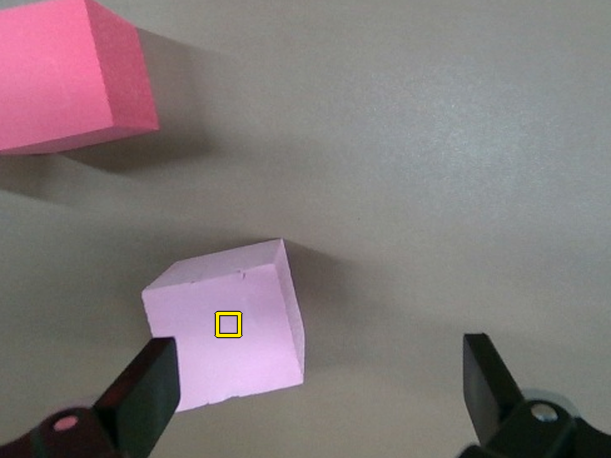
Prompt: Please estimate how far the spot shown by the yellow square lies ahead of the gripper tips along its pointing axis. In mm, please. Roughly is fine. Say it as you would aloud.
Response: fifty-five millimetres

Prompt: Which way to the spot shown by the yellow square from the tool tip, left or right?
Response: left

